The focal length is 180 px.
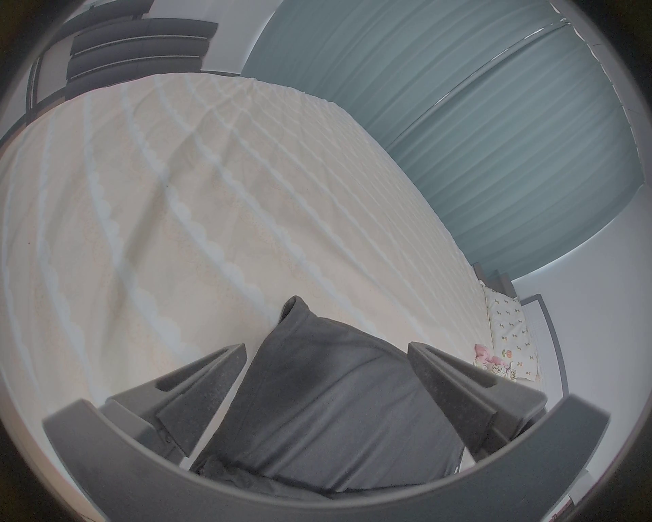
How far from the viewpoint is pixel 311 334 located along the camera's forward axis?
0.164 meters

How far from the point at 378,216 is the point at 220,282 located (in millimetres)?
361

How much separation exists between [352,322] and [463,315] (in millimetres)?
567

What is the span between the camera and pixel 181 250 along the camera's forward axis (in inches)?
5.34

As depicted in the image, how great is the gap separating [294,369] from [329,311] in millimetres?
80

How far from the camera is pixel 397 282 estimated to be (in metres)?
0.326

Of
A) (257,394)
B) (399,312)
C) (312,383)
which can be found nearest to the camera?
(257,394)

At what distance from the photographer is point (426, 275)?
0.435 m

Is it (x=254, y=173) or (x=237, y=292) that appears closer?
(x=237, y=292)

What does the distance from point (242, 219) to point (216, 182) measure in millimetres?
63

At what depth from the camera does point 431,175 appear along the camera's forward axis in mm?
1134

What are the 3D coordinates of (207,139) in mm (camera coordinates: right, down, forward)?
(-177, -183, 201)

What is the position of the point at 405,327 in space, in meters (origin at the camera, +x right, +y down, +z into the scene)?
(0.141, 0.117, 0.282)

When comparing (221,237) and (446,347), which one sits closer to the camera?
(221,237)

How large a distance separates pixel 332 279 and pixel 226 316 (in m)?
0.137

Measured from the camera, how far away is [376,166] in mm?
614

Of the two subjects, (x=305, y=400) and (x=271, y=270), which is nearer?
(x=305, y=400)

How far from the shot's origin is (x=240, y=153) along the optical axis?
0.230 meters

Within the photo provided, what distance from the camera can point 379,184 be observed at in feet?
1.715

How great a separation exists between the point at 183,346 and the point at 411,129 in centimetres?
152.4

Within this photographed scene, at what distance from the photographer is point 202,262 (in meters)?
0.144

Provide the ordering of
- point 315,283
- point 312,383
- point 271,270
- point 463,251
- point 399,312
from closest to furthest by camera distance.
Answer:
point 312,383 < point 271,270 < point 315,283 < point 399,312 < point 463,251

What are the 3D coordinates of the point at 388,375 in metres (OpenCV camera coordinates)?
(0.089, 0.159, 0.212)
